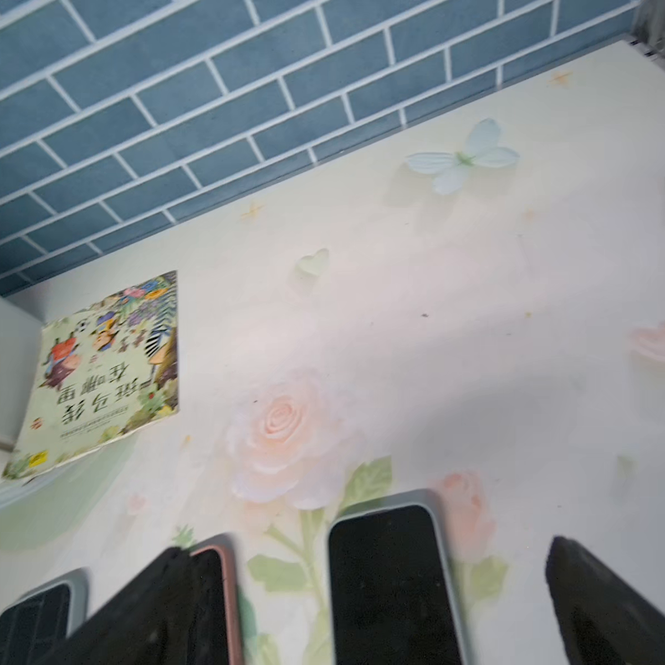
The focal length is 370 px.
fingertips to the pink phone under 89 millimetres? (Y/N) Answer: N
